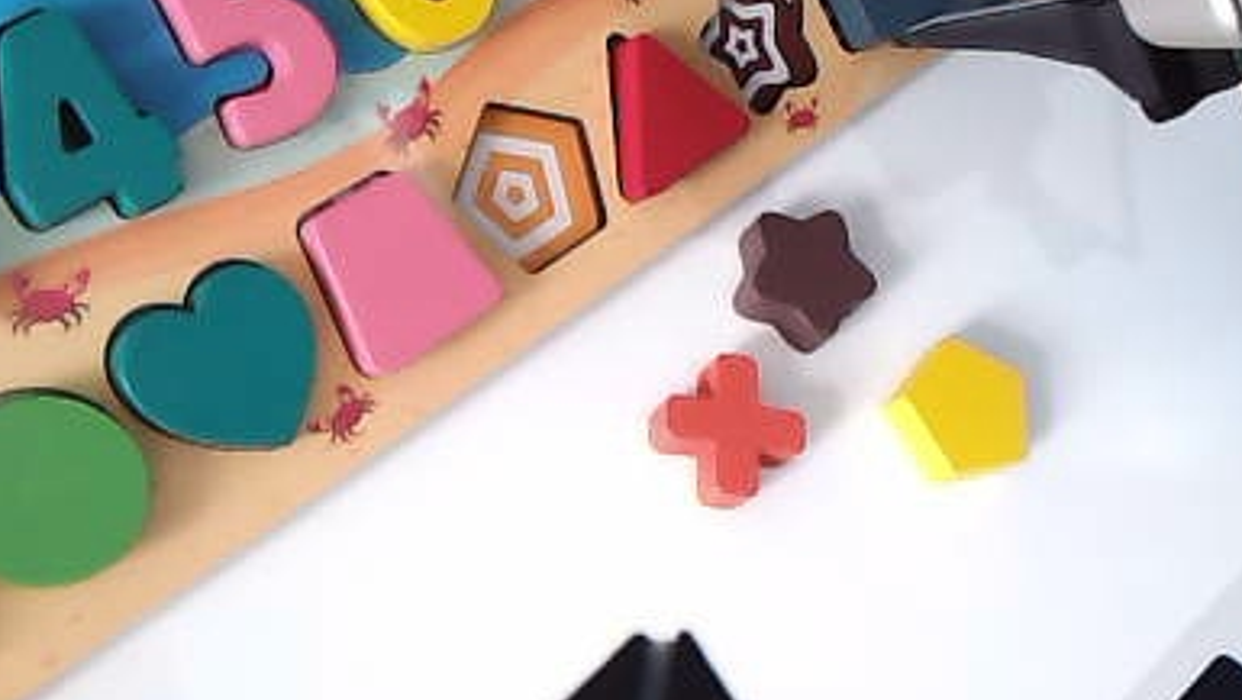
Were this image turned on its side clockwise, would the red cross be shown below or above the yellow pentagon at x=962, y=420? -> above
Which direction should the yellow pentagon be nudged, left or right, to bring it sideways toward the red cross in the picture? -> left
